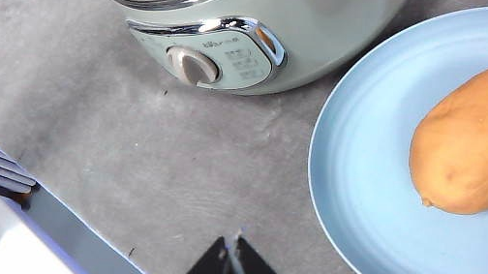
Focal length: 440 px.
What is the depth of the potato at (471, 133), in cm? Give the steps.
Physical size ~ 7.6 cm
Opposite edges: (471, 78), (471, 213)
Apparent size = 213 - 78 = 135 px
Depth = focal length * physical size / apparent size = 440 * 7.6 / 135 = 24.8 cm
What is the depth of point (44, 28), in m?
0.59
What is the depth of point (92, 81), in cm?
50.1
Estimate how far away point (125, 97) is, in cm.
46.7
